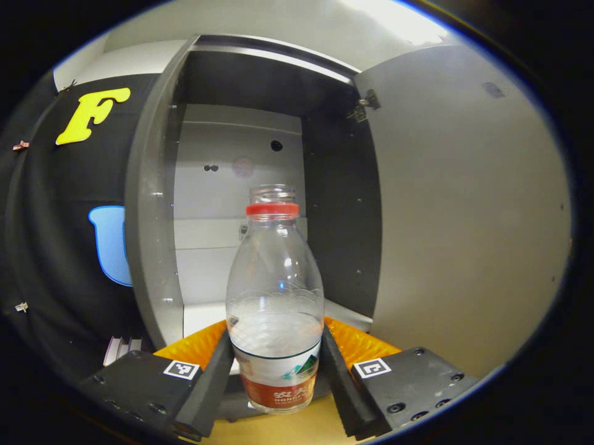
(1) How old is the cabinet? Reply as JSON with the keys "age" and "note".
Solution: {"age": null, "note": "The photo can't show how old the cabinet is."}
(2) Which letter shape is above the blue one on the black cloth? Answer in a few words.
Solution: The yellow letter F
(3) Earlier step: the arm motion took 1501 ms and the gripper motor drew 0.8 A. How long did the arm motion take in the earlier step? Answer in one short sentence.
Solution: The arm motion took 1501 ms.
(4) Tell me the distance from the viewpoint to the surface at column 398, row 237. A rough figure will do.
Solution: ~303 millimetres
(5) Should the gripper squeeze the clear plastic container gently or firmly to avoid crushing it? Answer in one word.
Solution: Gently
